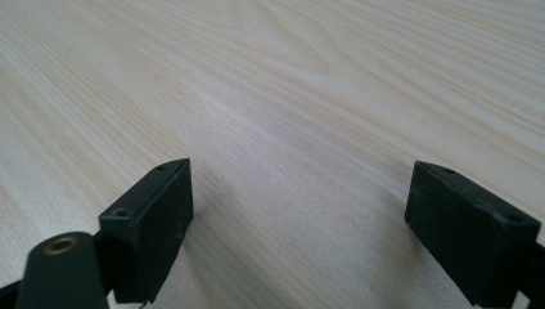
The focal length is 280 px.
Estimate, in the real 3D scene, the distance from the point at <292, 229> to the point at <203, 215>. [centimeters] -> Roughly 3.3 centimeters.
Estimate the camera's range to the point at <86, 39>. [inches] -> It's about 6.0 inches away.
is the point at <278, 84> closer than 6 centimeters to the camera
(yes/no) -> No
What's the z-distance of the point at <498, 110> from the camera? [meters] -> Somewhere near 0.128 meters.
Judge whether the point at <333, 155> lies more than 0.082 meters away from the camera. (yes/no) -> Yes
